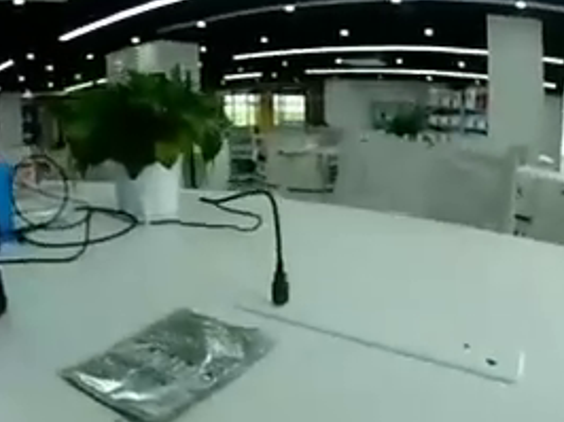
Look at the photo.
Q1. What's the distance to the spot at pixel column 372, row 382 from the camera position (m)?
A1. 0.328 m

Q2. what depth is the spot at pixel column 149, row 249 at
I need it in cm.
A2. 68.5 cm

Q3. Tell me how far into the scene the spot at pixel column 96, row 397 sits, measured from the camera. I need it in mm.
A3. 289 mm

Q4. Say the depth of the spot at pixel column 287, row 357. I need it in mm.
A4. 366 mm

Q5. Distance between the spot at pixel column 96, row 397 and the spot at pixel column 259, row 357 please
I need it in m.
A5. 0.140 m

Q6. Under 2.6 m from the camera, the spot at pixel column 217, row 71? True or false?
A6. false

